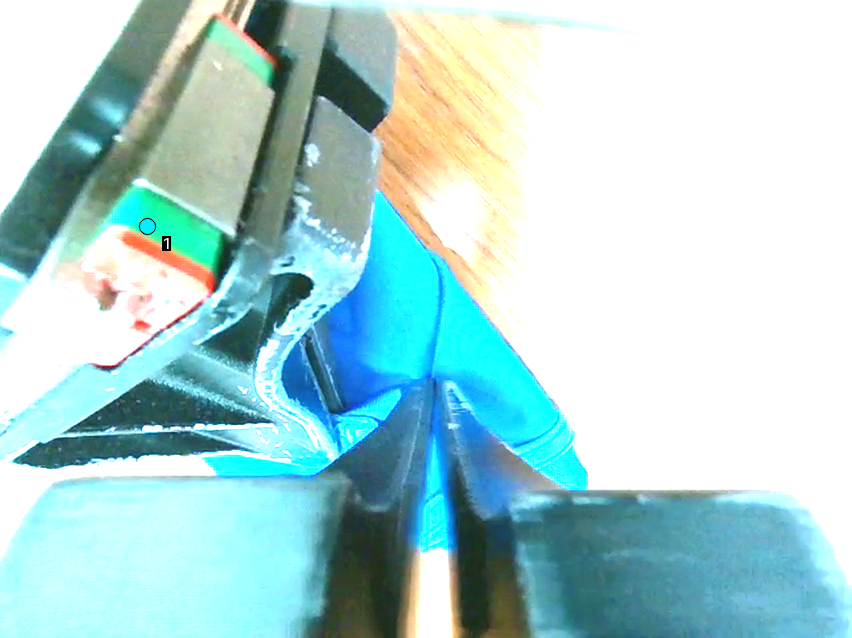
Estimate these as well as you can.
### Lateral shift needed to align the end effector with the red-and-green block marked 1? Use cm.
Left by 1.8 centimeters.

